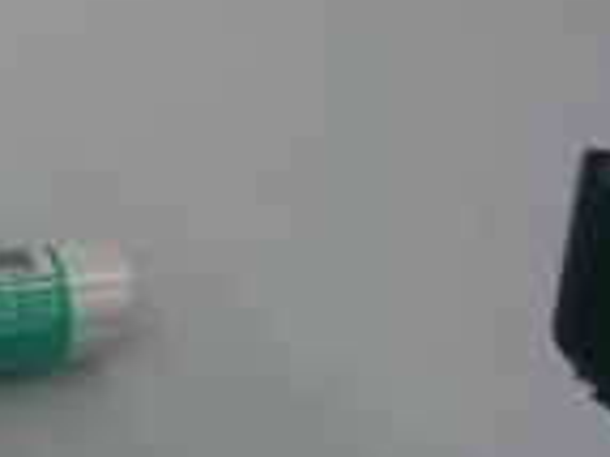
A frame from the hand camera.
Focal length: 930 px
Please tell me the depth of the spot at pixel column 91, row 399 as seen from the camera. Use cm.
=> About 20.4 cm.
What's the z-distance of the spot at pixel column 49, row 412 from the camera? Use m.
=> About 0.198 m.
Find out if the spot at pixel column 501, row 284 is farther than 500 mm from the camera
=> No.
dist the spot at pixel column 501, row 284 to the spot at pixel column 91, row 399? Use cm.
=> About 12.1 cm.
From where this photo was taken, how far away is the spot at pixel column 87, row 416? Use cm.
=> About 20.2 cm.
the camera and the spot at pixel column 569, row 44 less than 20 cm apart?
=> No.
